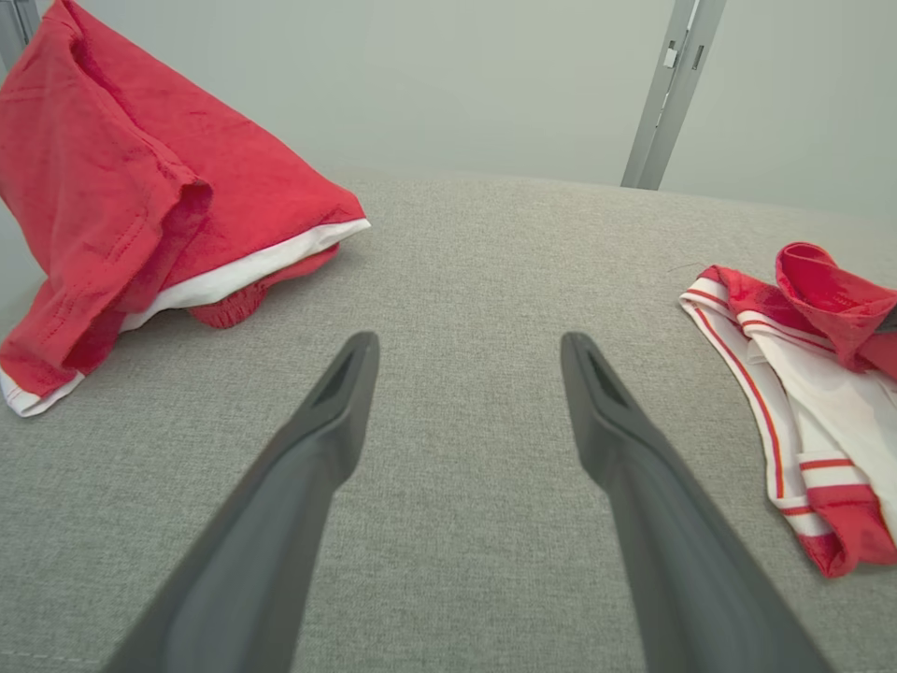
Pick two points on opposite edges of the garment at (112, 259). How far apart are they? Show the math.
Physical size: about 19.3 cm
Opposite edges: (13, 409), (219, 101)
Size in the image = sqrt((219 - 13)^2 + (409 - 101)^2) = 371 px
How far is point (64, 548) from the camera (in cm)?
17.4
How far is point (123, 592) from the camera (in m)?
0.168
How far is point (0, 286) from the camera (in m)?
0.633
